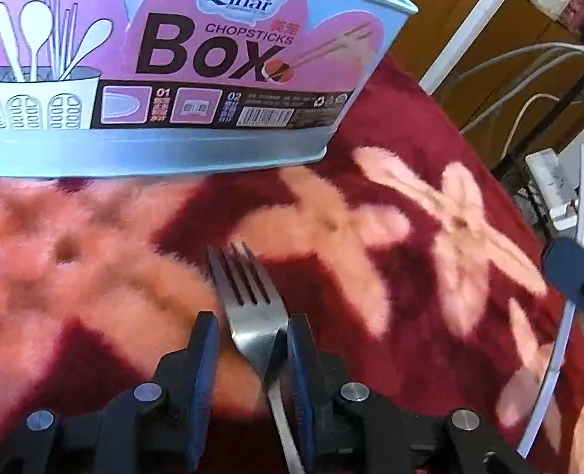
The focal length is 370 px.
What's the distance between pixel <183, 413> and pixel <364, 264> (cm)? About 11.7cm.
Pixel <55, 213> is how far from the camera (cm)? About 12.1cm.
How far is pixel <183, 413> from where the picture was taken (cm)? About 7.4cm.
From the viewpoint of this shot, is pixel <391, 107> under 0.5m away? Yes.
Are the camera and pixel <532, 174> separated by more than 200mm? Yes.
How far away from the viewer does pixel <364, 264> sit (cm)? About 17.1cm.
